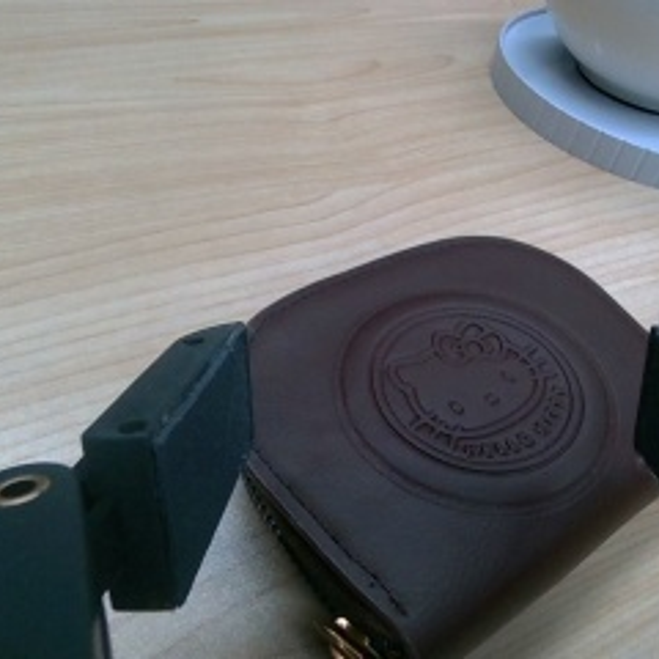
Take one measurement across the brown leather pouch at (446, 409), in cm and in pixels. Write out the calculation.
True size: about 8.8 cm
Opposite edges: (370, 265), (542, 591)
Size in pixels = sqrt((542 - 370)^2 + (591 - 265)^2) = 369 px
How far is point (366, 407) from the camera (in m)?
0.129
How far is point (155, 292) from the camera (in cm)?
17.9
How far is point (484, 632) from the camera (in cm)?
11.0
